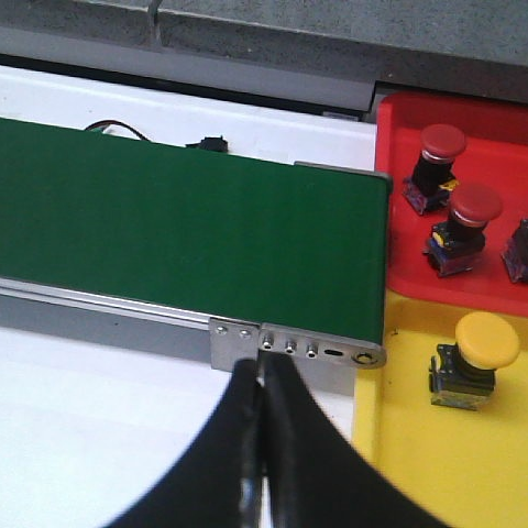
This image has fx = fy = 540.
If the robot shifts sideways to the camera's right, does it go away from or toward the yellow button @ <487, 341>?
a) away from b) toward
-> b
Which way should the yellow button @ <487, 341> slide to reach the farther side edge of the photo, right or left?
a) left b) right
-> a
